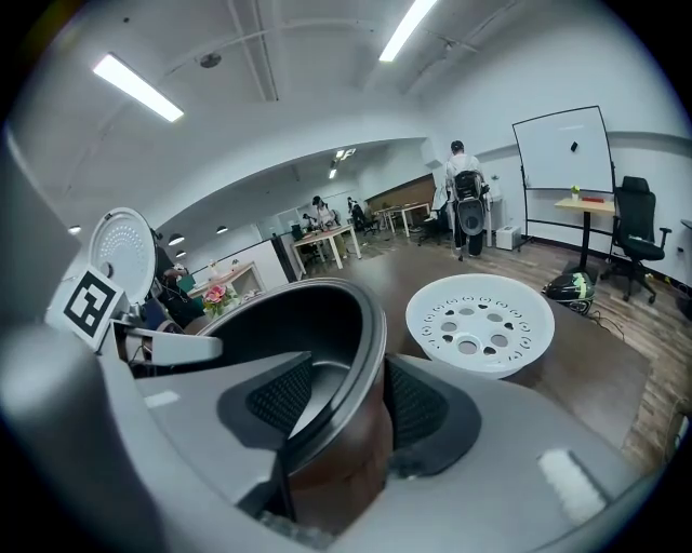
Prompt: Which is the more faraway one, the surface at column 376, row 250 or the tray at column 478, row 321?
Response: The surface at column 376, row 250.

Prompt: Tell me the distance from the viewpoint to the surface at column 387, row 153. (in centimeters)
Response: 416.2 centimeters.

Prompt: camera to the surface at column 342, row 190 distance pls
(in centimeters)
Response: 527.3 centimeters.

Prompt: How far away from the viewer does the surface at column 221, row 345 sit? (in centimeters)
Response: 14.6 centimeters.

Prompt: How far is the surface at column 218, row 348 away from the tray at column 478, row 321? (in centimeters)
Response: 36.0 centimeters.

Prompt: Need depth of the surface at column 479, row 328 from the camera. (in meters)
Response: 0.205 meters.

